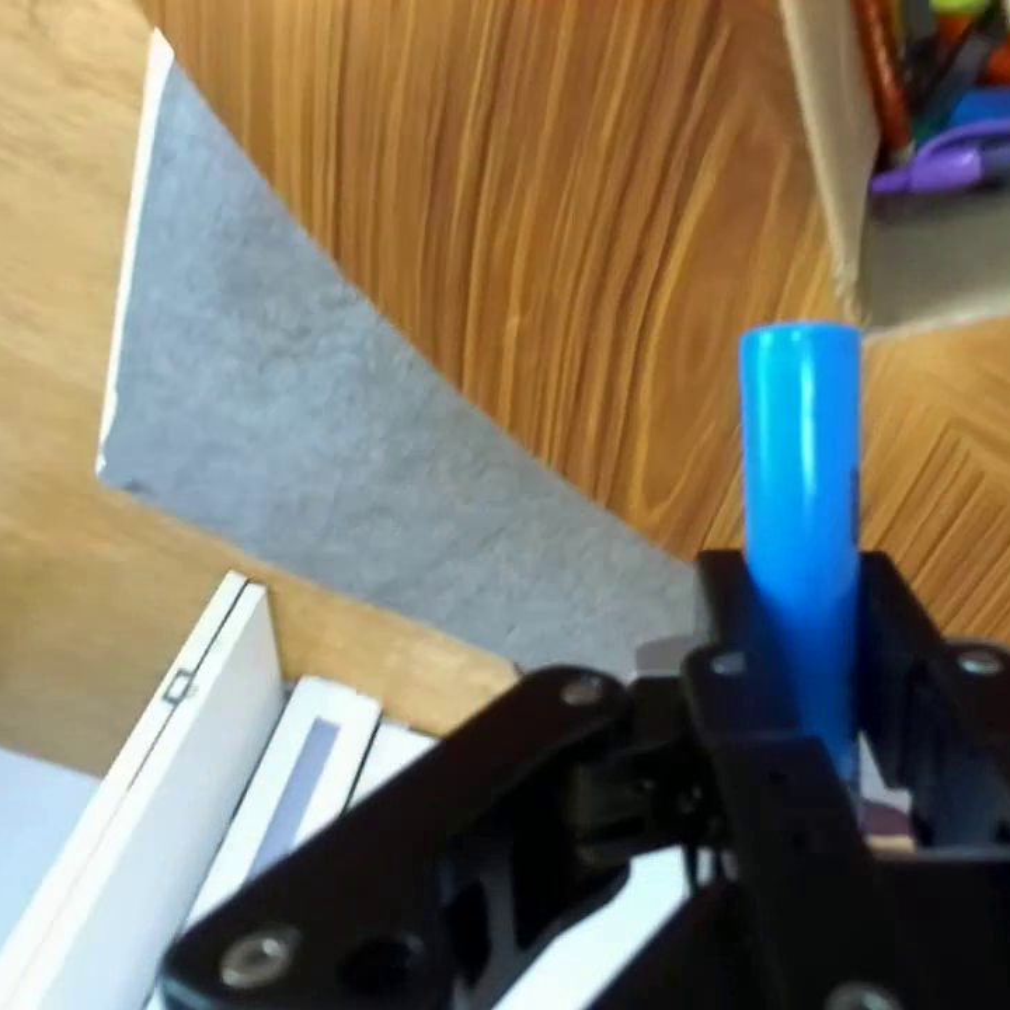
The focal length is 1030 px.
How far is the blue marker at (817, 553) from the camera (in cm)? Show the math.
Real size: about 1.7 cm
Edges: (745, 553), (857, 553)
Size in the image = 857 - 745 = 112 px
Distance from the camera = focal length * real size / size in the image = 1030 * 1.7 / 112 = 15.6 cm
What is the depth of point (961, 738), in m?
0.115
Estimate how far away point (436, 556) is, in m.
1.133
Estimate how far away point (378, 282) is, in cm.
39.6
